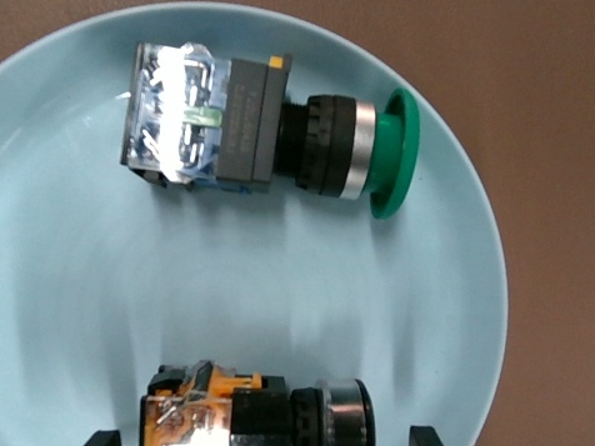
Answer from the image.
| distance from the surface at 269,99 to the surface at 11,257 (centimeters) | 9.3 |
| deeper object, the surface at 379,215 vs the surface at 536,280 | surface at 536,280 |
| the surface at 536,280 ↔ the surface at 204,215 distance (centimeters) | 12.1 |
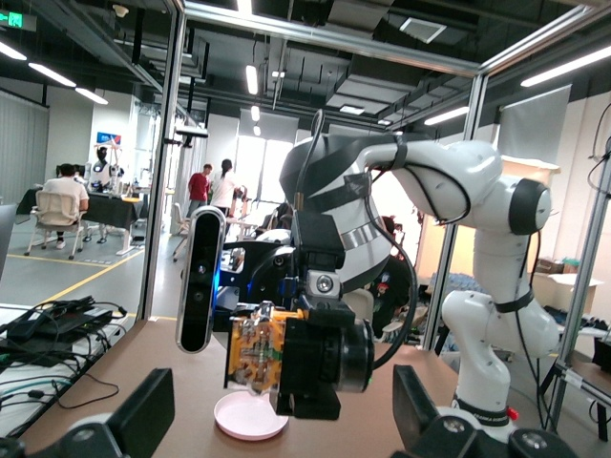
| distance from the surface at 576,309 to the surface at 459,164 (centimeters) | 148.0 |
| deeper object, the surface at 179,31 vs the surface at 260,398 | surface at 179,31 |
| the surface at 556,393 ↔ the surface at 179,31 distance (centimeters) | 218.8 |
